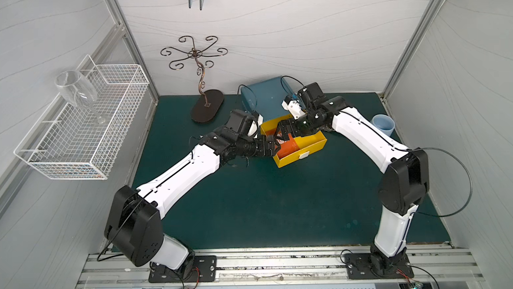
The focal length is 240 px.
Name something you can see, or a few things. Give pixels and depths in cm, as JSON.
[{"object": "brown metal jewelry stand", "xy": [208, 102], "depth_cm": 117.0}]
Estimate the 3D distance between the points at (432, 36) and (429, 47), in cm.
4.3
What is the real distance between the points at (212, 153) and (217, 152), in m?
0.01
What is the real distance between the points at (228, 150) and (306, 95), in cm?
28.5
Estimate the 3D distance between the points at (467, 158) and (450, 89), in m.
0.24
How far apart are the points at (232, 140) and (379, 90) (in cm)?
95.7
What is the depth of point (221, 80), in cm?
120.0
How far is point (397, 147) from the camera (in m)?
0.52
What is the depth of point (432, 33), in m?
0.95
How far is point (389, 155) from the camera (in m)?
0.51
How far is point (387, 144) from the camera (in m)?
0.53
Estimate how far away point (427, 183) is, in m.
0.52
